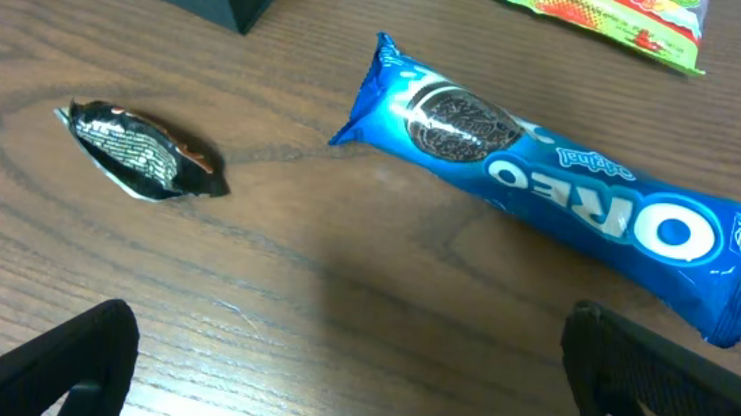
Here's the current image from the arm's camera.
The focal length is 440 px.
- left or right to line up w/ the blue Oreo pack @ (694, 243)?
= right
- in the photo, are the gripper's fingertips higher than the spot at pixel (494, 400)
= yes
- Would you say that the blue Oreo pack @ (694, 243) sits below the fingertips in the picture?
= no
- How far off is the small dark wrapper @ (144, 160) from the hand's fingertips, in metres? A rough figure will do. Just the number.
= 0.14
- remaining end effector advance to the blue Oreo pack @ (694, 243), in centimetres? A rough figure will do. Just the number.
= 7
